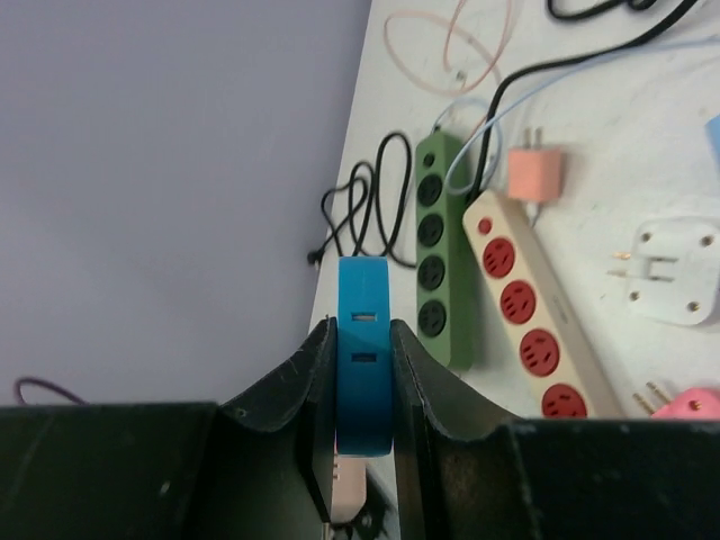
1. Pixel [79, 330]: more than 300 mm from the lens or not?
yep
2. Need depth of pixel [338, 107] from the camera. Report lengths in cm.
79.2 cm
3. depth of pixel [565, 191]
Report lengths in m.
0.367 m
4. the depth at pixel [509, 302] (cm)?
36.5 cm
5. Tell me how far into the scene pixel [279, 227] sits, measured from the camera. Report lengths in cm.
79.8 cm
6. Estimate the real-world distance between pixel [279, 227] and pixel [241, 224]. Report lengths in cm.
6.8 cm
